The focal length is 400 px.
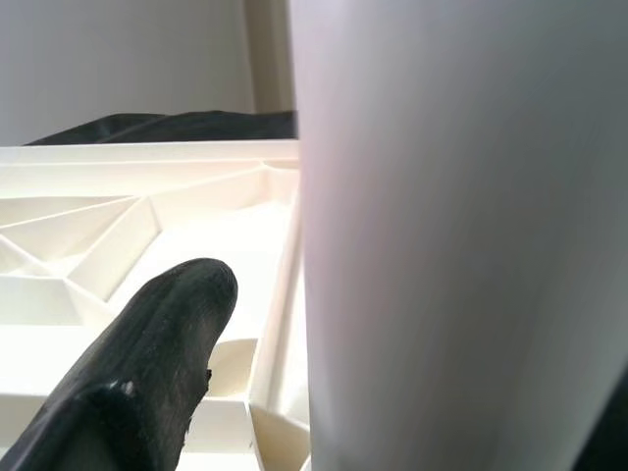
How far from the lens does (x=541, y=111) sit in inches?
1.84

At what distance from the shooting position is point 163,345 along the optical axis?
0.208 ft

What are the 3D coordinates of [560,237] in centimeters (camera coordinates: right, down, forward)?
(3.3, 0.1, 5.2)

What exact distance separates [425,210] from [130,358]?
4.9 centimetres

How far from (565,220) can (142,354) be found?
0.063 m

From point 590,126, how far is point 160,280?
0.266 feet

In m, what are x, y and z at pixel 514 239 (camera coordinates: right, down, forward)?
(0.027, 0.001, 0.052)

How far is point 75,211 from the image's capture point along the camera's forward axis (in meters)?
0.258

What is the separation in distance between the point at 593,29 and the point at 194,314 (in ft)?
0.232

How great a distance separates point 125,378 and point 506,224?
0.057 meters

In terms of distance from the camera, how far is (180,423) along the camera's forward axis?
66 mm

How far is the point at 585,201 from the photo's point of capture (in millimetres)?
51

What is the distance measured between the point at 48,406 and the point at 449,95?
0.256 feet

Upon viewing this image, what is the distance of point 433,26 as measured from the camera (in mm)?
64

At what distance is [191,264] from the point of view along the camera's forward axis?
0.320 feet

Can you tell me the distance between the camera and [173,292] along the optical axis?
0.076 metres

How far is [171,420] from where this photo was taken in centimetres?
6.3

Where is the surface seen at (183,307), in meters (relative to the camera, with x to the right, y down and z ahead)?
(-0.024, 0.014, 0.072)
